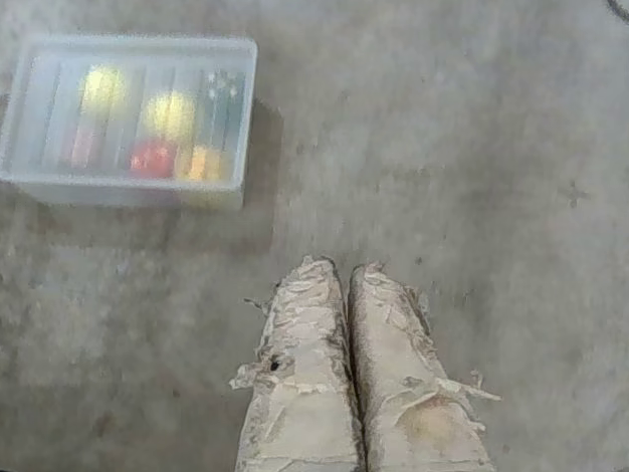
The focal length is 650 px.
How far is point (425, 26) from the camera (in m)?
0.791
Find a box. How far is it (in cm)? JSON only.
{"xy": [127, 116], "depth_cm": 71.8}
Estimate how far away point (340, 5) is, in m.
0.807
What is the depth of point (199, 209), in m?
0.743
